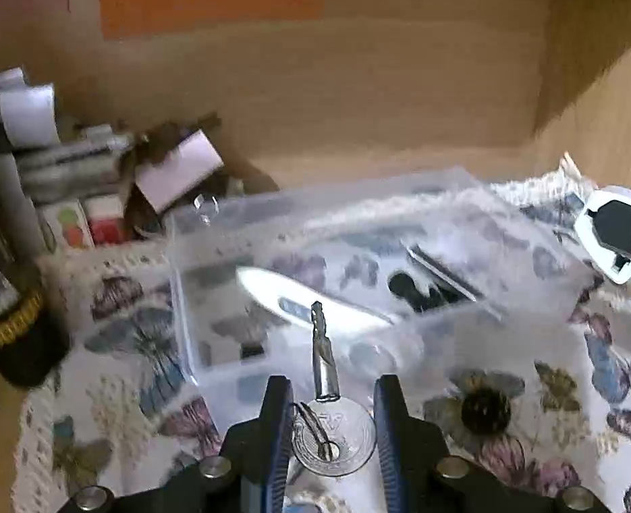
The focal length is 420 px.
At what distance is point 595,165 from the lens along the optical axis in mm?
419

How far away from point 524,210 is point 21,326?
1.659ft

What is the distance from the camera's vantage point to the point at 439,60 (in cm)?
42.3

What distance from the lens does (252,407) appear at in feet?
0.663

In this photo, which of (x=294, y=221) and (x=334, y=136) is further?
(x=334, y=136)

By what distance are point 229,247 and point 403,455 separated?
292 millimetres

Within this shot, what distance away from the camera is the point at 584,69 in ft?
1.301

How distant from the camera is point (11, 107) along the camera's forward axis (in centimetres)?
20.9

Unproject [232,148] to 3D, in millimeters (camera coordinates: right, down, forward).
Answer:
(-85, -111, 412)

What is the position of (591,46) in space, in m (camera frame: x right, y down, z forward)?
(0.327, -0.262, 0.373)

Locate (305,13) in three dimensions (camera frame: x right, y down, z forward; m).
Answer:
(-0.012, -0.236, 0.355)

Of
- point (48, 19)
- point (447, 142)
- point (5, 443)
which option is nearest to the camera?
point (5, 443)

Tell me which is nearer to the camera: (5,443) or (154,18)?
(5,443)

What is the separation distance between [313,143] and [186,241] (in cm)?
18.8

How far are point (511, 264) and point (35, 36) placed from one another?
1.547 feet

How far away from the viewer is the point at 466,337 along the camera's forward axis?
0.755 ft

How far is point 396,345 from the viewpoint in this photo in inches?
8.19

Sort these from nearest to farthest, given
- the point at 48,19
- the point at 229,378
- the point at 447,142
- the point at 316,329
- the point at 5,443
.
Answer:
the point at 316,329, the point at 229,378, the point at 5,443, the point at 48,19, the point at 447,142

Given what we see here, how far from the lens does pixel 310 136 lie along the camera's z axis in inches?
17.01

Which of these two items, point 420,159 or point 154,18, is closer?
point 154,18

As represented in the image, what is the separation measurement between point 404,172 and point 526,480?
381mm

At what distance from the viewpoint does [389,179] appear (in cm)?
34.0

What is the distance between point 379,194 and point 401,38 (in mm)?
191
